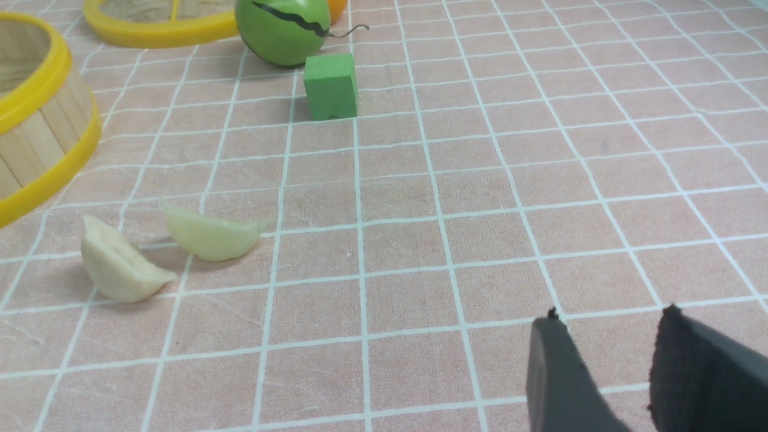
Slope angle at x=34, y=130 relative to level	89 degrees
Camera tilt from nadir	47 degrees
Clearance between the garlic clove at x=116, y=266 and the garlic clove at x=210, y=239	0.5 inches
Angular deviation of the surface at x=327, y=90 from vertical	0 degrees
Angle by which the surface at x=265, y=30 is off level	87 degrees
